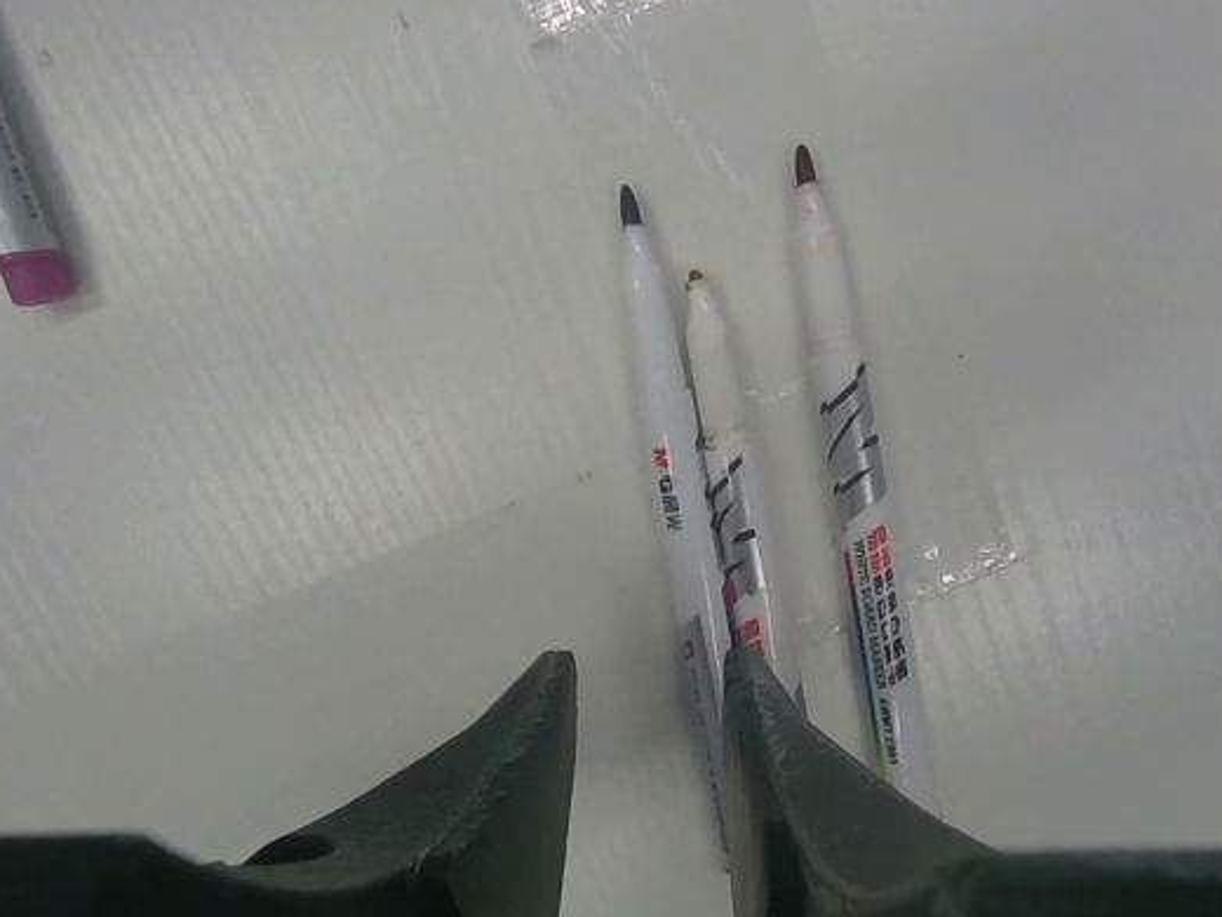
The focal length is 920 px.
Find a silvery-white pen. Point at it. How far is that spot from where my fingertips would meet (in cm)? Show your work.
Where the fingertips would meet: pixel (649, 667), depth ~ 14.8 cm
Silvery-white pen: pixel (666, 400), depth ~ 16.4 cm
Forward = object depth - fingertip depth = 16.4 - 14.8 = 1.6 cm
Right of the fingertips ~ 0.2 cm
Down from the fingertips ~ -4.5 cm
Distance = sqrt(forward**2 + right**2 + down**2) = sqrt(1.6**2 + 0.2**2 + (-4.5)**2) = 4.8 cm
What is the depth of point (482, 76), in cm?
15.6
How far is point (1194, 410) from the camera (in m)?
0.172
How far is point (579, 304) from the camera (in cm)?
16.3
